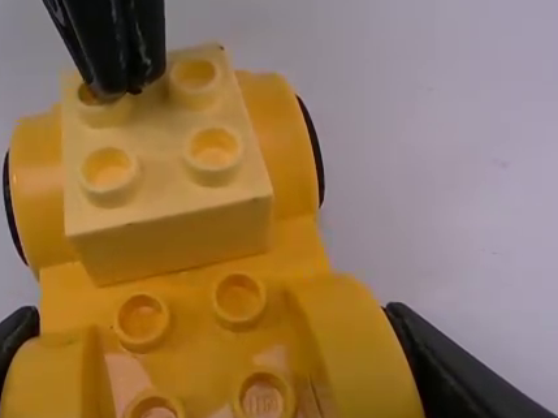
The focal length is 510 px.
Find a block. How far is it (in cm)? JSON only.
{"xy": [171, 189], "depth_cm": 8.0}
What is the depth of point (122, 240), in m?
0.080
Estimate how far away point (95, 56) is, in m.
0.076
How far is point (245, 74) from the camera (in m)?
0.106
